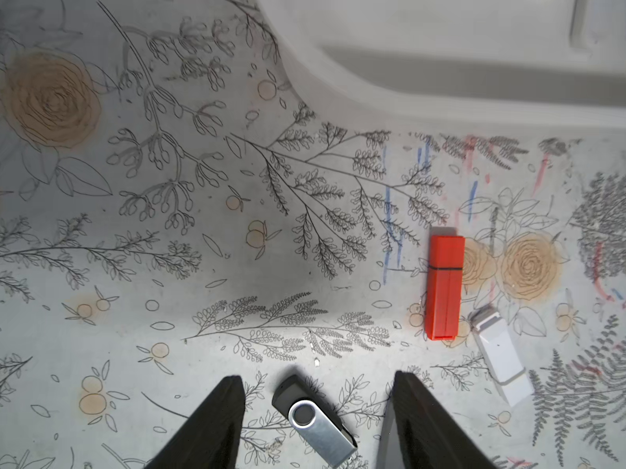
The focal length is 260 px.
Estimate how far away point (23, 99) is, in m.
0.12
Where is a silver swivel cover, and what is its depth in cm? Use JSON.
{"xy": [314, 419], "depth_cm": 14.1}
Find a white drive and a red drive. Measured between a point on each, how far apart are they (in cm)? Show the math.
White drive: pixel (502, 356), depth ≈ 15.5 cm
Red drive: pixel (444, 282), depth ≈ 14.5 cm
Offset across the image ≈ 5.7 cm
Depth offset = 15.5 - 14.5 = 1.0 cm
Straight-line distance = √(offset across the image² + depth offset²) = √(5.7² + 1.0²) = 5.8 cm
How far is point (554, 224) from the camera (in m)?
0.16
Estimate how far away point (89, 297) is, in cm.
13.0
